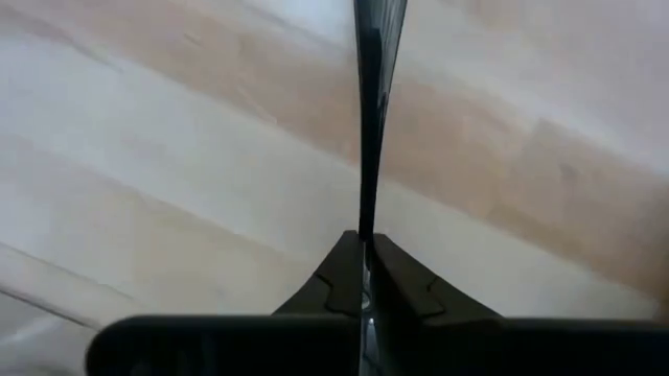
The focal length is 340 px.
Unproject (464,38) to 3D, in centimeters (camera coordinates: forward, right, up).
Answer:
(12.0, 4.6, 5.4)

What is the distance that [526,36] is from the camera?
4.71 inches

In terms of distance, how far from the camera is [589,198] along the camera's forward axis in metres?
0.130

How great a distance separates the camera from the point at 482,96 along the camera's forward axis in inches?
4.87

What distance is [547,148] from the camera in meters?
0.127

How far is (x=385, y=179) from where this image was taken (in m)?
0.130

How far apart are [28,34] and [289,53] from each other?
9.4 cm

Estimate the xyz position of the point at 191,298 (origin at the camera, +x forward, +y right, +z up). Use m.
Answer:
(0.140, -0.059, -0.045)

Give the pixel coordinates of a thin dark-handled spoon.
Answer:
(368, 157)

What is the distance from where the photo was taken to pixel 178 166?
13.0 centimetres

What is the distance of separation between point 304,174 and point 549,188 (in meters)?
0.094

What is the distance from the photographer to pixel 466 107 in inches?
4.90

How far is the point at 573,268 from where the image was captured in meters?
0.135

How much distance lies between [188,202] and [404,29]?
0.337ft

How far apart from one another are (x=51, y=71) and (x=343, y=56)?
0.107 metres
